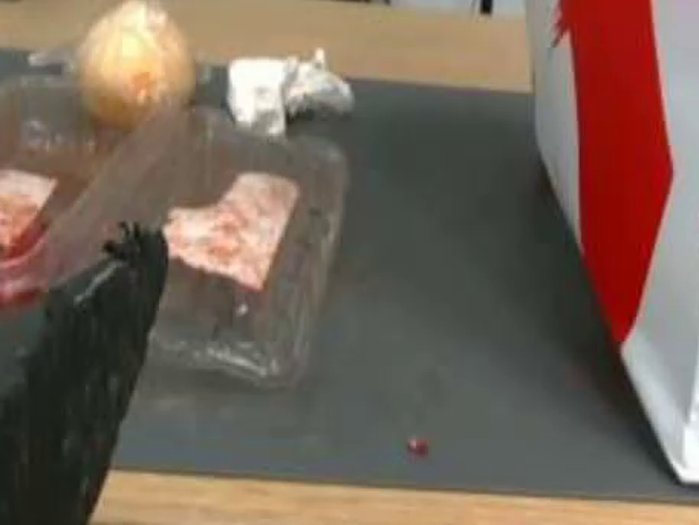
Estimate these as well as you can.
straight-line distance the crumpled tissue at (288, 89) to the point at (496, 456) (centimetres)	29.7
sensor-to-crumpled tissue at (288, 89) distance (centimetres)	51.9
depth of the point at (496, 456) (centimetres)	27.9
